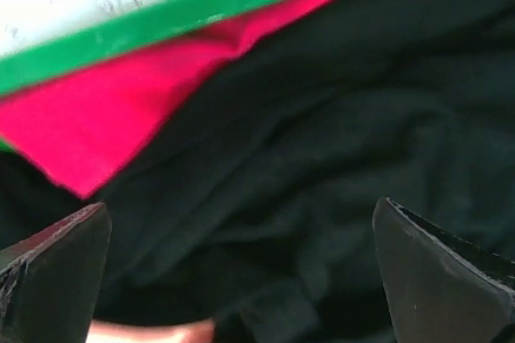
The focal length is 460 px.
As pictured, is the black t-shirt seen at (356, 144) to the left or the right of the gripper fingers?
Right
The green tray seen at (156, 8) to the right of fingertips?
Nope
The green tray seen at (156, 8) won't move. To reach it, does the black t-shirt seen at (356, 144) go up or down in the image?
Up
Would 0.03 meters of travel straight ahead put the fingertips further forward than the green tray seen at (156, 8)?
Nope
